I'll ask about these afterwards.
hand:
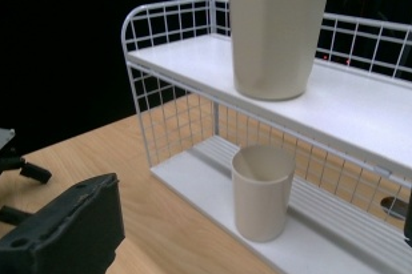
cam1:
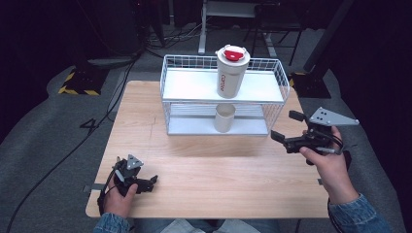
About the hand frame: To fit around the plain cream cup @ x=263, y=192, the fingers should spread 6 cm.
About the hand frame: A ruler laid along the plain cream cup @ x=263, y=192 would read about 12 cm.
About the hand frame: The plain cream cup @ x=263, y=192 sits 30 cm from the camera.
